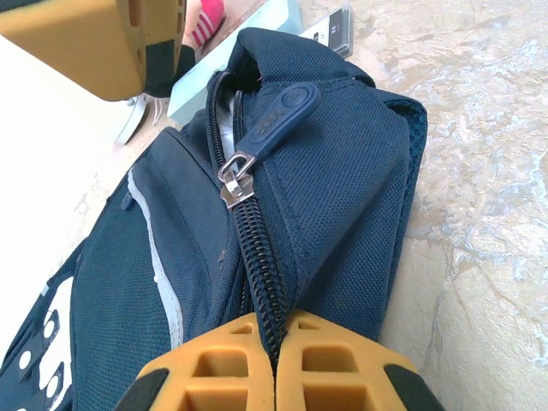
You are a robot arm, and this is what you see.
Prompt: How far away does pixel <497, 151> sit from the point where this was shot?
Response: 16.9cm

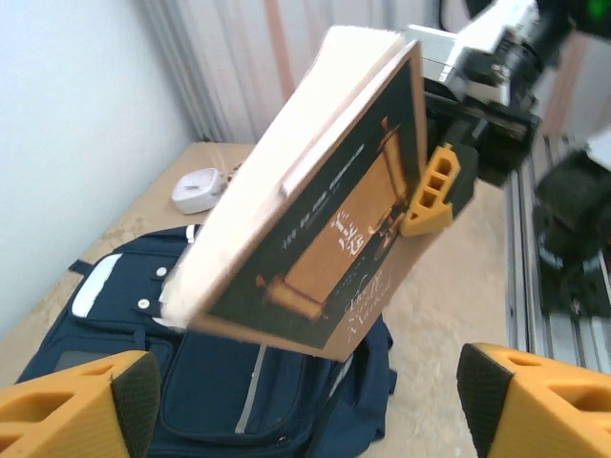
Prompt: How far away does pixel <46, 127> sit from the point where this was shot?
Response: 62.6cm

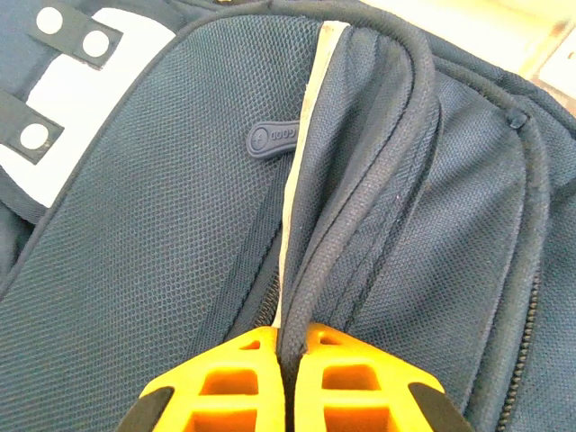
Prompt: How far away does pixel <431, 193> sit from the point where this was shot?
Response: 10.8cm

